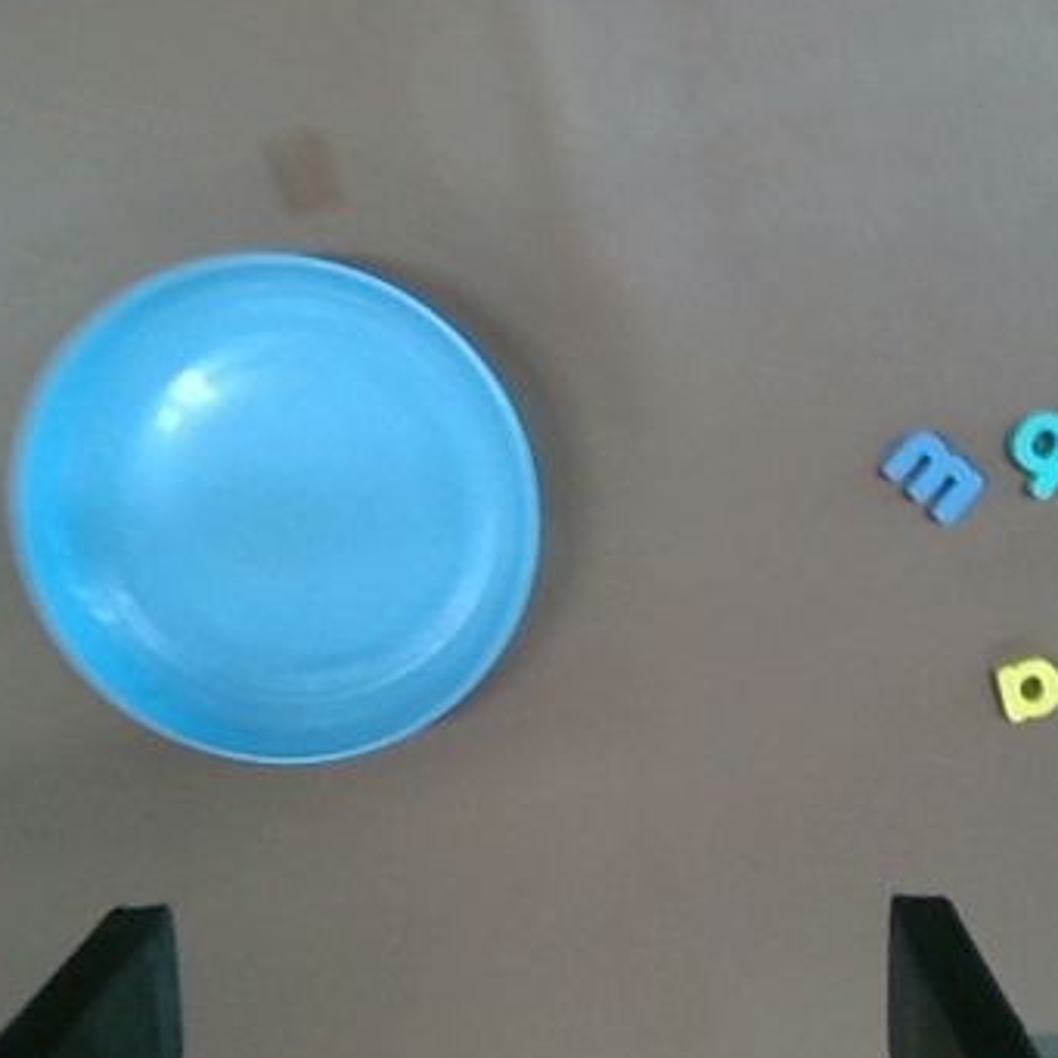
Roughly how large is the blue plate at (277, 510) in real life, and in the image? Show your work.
Real size ≈ 19.9 cm
Edges: (13, 508), (538, 508)
Size in pixels = 538 - 13 = 525 px
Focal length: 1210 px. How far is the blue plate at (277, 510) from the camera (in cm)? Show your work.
Depth = focal length * real size / size in pixels = 1210 * 19.9 / 525 = 45.9 cm
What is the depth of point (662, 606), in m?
0.494
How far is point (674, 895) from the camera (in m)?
0.515
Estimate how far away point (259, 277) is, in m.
0.453
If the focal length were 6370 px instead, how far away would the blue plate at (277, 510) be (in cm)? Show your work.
Depth = focal length * real size / size in pixels = 6370 * 19.9 / 525 = 241.5 cm
